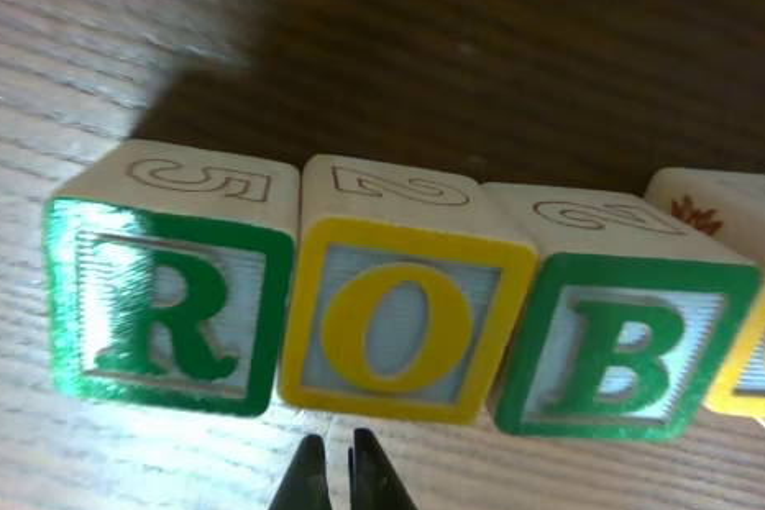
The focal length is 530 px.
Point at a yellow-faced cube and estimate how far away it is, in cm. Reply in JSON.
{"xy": [416, 263], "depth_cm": 6.6}
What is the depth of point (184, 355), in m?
0.07
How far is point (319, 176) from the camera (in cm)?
7.9
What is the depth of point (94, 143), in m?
0.09
